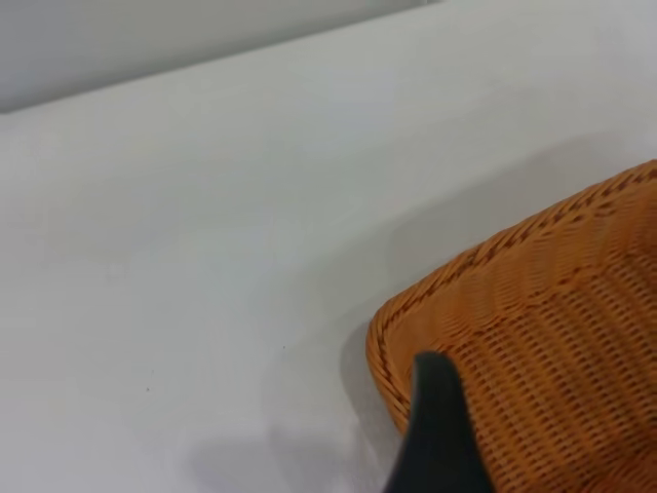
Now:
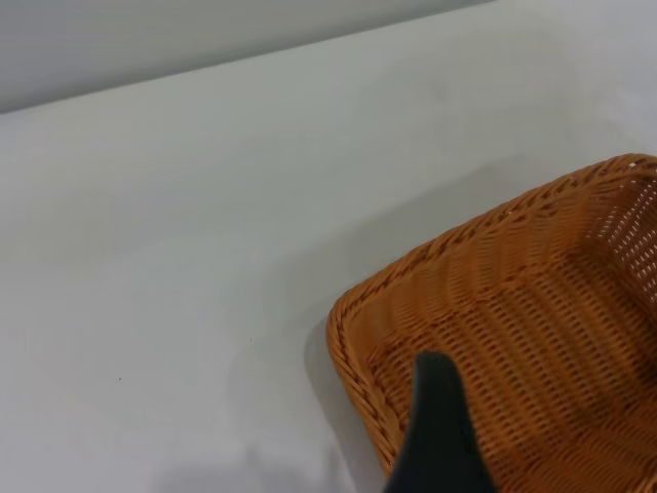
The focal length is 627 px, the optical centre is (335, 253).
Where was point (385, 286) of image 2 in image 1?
[429, 294]
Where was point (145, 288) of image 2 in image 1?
[173, 291]
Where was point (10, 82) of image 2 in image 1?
[31, 74]
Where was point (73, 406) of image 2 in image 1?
[100, 417]
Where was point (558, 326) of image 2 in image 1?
[615, 333]
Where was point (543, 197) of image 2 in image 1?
[603, 195]
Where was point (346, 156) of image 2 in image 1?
[383, 149]
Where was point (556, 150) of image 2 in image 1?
[611, 139]
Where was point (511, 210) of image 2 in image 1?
[568, 209]
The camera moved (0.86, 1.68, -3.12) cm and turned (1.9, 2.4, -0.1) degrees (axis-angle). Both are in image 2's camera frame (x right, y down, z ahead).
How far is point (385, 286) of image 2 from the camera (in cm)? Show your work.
Same point in image 1: (429, 294)
Lens distortion: small
With the camera's turn undone = (429, 294) rotated by (-1.9, -2.4, 0.1) degrees = (402, 315)
Parallax in y = 315 - 286 = 29 px
Pixels from centre = 315 - 253 = 62 px
Depth = (focal length * move down - pixels from centre * move ahead) / parallax = (627 * 1.68 - 62 * (-3.12)) / 29 = (1053.36 - (-193.44)) / 29 = 1246.8 / 29 = 43.0 cm
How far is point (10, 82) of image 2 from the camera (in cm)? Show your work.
Same point in image 1: (31, 74)
Lens distortion: small
With the camera's turn undone = (31, 74) rotated by (-1.9, -2.4, 0.1) degrees = (1, 92)
Parallax in y = 92 - 82 = 10 px
Pixels from centre = 92 - 253 = -161 px
Depth = (focal length * move down - pixels from centre * move ahead) / parallax = (627 * 1.68 - (-161) * (-3.12)) / 10 = (1053.36 - 502.32) / 10 = 551.04 / 10 = 55.1 cm
